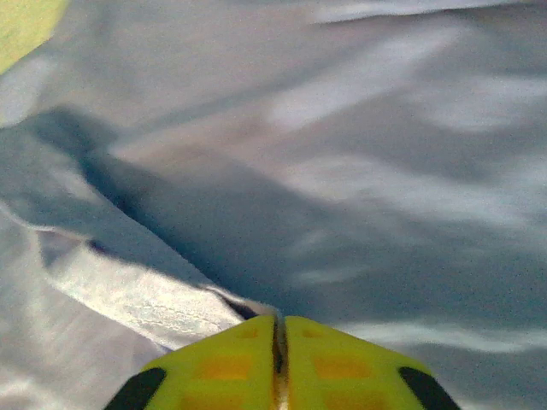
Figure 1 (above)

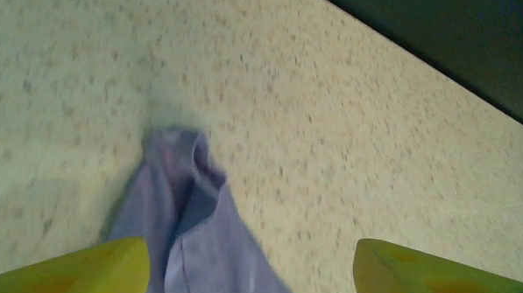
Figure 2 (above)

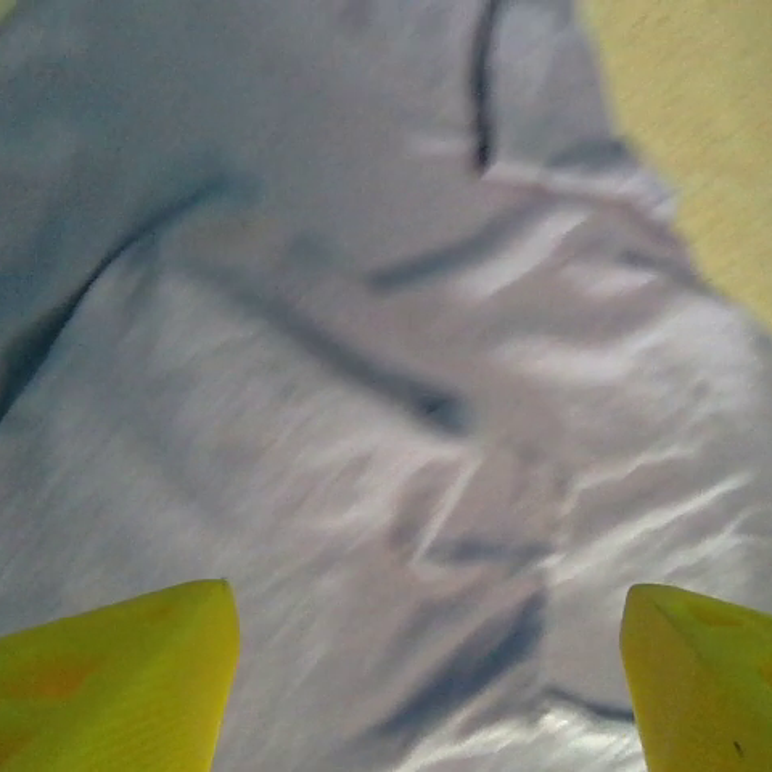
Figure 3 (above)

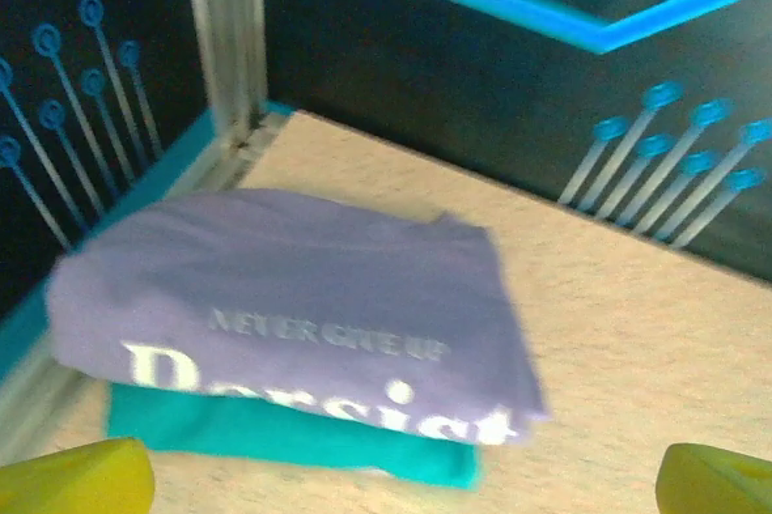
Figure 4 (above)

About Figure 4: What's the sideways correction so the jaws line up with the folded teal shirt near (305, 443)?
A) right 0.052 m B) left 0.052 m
B) left 0.052 m
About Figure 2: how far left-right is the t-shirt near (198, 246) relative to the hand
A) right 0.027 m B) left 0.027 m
B) left 0.027 m
